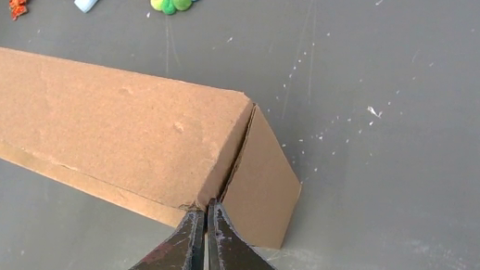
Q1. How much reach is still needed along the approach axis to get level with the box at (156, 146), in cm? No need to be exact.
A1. Estimated 3 cm.

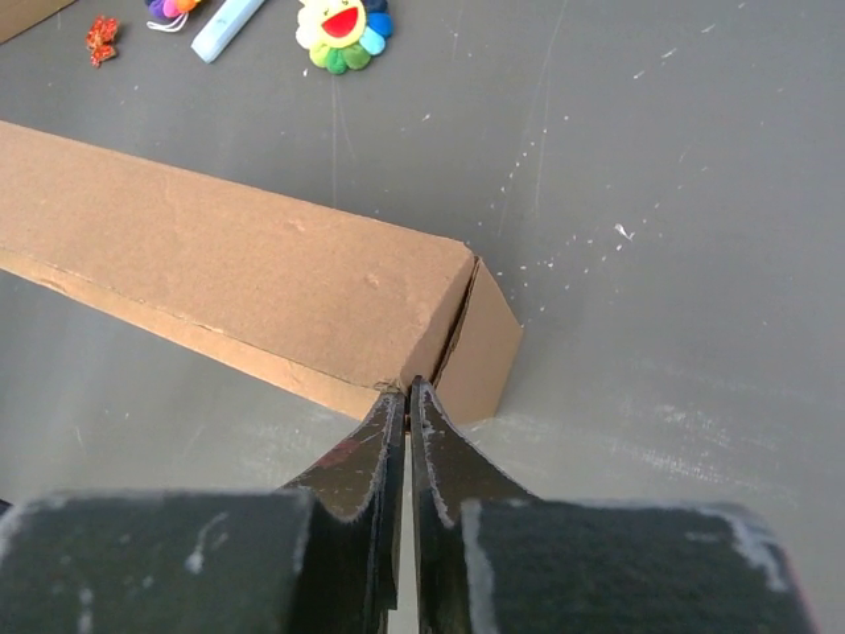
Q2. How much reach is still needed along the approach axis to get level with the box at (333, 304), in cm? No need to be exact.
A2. Estimated 3 cm.

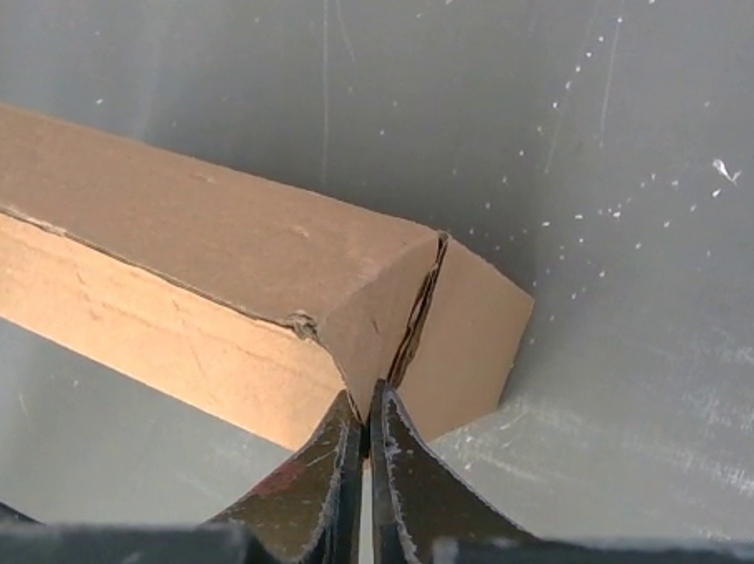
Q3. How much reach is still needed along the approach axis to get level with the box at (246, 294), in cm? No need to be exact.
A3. Estimated 2 cm.

